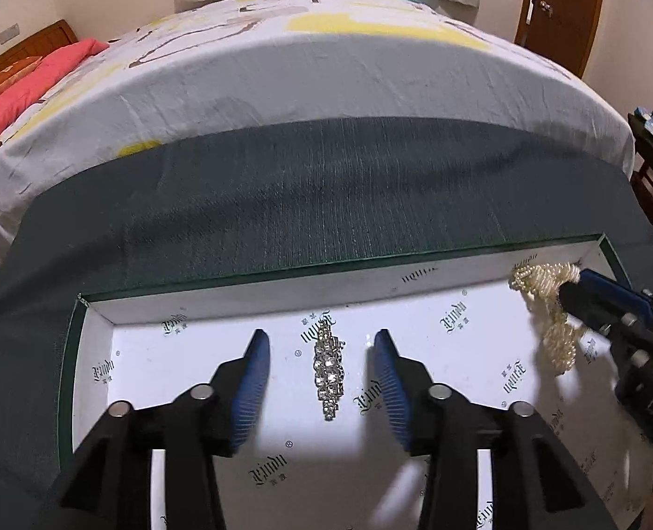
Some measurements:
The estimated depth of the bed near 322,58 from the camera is 23.8 centimeters.
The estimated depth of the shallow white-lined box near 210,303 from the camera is 13.4 centimeters.
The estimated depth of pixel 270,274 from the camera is 12.0 centimeters.
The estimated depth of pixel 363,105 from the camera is 27.2 centimeters.
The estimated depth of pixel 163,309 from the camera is 13.2 centimeters.
